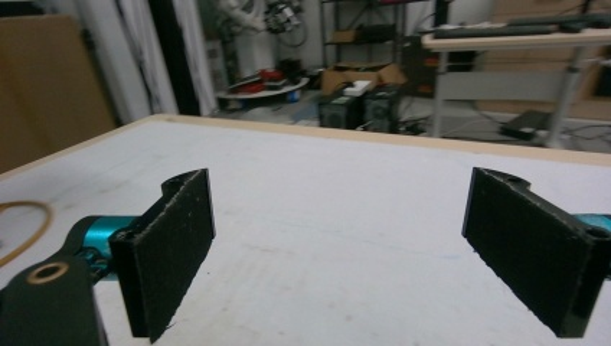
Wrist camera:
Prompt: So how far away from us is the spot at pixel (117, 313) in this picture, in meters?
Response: approximately 0.22 metres

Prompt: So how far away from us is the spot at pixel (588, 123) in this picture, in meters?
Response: approximately 2.11 metres

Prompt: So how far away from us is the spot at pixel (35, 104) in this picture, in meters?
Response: approximately 1.53 metres

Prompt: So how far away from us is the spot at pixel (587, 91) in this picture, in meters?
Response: approximately 2.05 metres

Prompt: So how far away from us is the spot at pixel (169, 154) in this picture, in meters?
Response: approximately 0.47 metres

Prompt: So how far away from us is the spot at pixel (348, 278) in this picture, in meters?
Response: approximately 0.23 metres

